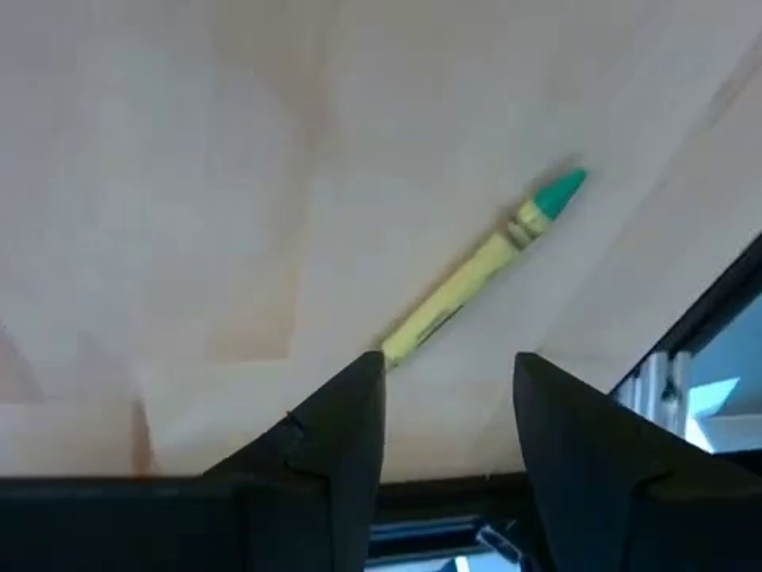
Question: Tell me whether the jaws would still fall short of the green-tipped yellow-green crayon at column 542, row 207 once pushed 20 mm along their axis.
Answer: Yep.

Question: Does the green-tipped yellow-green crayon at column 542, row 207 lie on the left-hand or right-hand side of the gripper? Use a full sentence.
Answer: In this image, the green-tipped yellow-green crayon at column 542, row 207 sits on the gripper's right.

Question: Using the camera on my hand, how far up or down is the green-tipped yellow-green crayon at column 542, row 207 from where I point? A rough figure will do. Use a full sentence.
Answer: Viewed through the wrist-mounted camera, the green-tipped yellow-green crayon at column 542, row 207 is displaced vertically from the gripper's boresight by 31 mm up.

